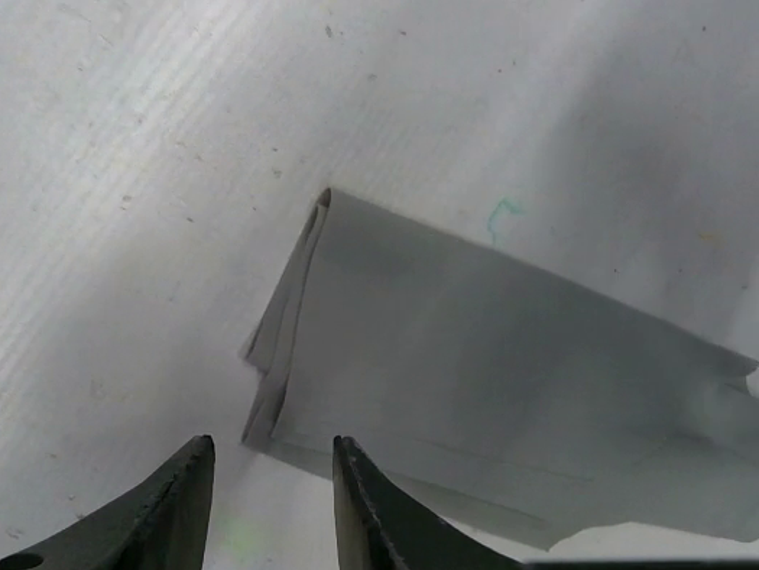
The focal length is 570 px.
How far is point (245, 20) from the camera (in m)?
0.158
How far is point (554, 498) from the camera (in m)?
0.219
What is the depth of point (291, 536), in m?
0.189
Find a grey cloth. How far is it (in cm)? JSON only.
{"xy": [542, 410], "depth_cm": 21.0}
